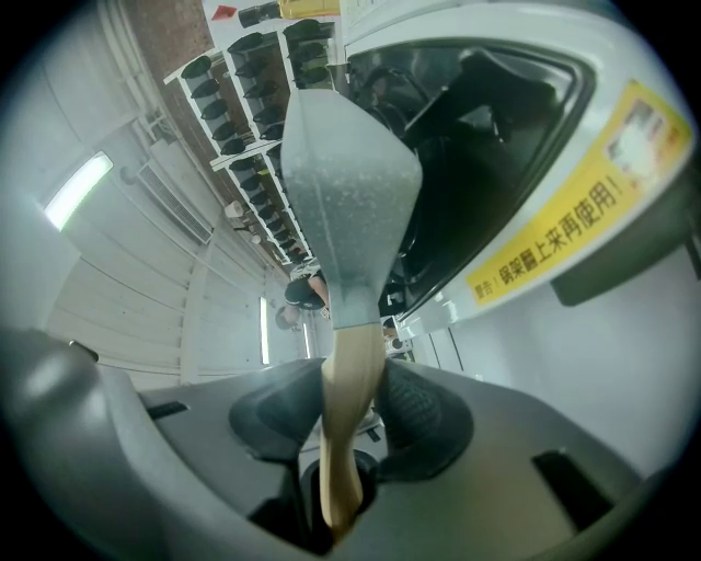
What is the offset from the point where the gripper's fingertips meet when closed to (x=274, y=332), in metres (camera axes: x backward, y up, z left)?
(-3.593, -1.254, 1.851)

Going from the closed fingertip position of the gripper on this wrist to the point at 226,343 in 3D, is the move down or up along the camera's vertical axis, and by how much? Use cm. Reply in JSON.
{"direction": "down", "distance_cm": 93.7}

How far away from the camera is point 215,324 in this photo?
1.96 metres

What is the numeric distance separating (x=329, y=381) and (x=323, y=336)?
4980mm

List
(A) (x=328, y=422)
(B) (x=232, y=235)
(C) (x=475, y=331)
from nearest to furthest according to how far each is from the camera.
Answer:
(A) (x=328, y=422) → (C) (x=475, y=331) → (B) (x=232, y=235)

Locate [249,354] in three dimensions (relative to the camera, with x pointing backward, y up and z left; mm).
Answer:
(-2567, -1373, 1843)

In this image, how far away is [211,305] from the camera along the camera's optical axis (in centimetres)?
198.7

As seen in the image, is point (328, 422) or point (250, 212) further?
point (250, 212)

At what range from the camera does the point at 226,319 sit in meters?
2.23

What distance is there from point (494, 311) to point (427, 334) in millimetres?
176

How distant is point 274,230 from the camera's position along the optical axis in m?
2.23

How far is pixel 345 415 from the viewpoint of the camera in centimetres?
8.0

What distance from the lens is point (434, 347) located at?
26.7cm

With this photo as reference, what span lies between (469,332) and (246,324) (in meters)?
3.43

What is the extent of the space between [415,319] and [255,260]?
419.7 cm

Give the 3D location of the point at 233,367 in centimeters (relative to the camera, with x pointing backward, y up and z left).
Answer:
(-207.2, -138.4, 182.0)

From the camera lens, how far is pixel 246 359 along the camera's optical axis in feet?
8.06

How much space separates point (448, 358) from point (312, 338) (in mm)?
4879

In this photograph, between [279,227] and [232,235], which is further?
[232,235]

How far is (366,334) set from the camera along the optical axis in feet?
0.28

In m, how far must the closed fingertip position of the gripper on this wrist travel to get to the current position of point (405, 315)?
0.08

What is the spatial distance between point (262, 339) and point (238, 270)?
55.53 inches

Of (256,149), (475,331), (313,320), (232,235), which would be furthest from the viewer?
(313,320)

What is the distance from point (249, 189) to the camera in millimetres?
1523

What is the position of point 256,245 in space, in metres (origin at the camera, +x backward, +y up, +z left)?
(-3.219, 0.700, 2.008)

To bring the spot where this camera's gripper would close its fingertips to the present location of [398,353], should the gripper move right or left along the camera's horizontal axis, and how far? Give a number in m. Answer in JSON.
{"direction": "right", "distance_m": 0.887}

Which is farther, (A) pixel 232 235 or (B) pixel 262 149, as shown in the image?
(A) pixel 232 235
